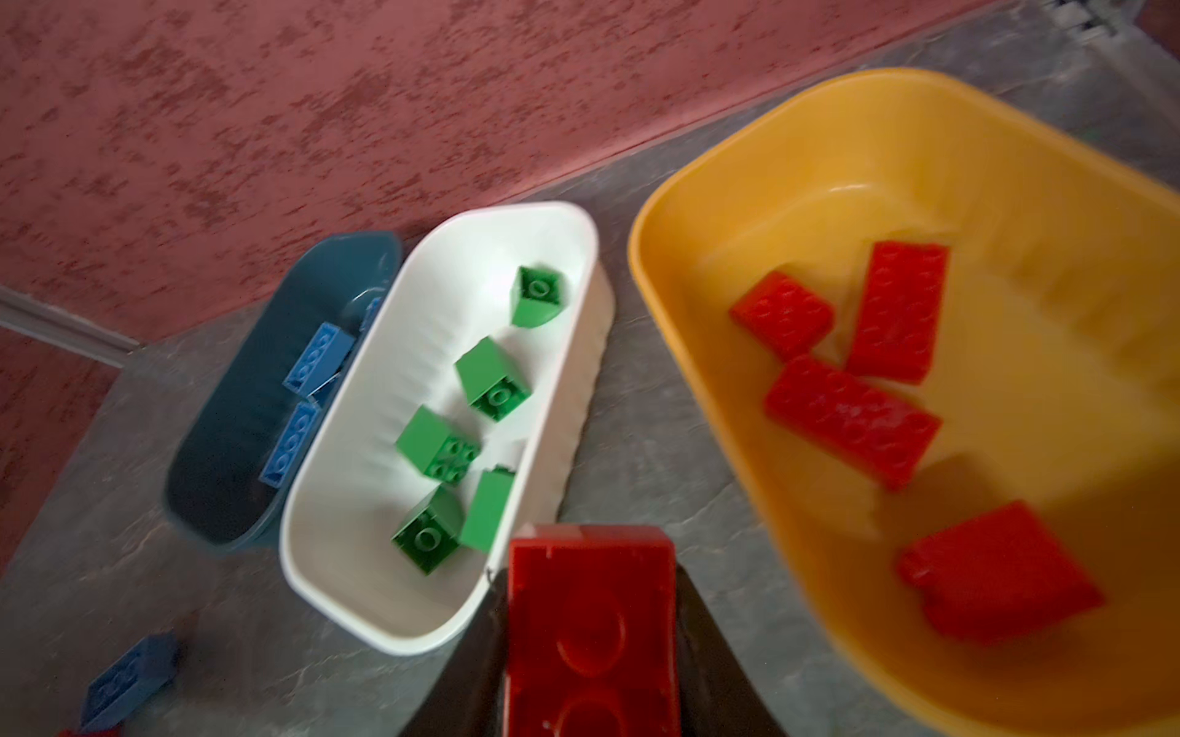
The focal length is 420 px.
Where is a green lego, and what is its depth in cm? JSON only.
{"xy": [432, 443], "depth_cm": 26.7}
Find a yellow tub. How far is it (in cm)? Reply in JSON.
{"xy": [891, 155], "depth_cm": 22.6}
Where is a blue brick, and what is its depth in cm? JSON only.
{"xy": [141, 674], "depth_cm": 30.4}
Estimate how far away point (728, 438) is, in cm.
16.0
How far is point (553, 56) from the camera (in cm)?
32.7
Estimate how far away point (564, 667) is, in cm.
7.2
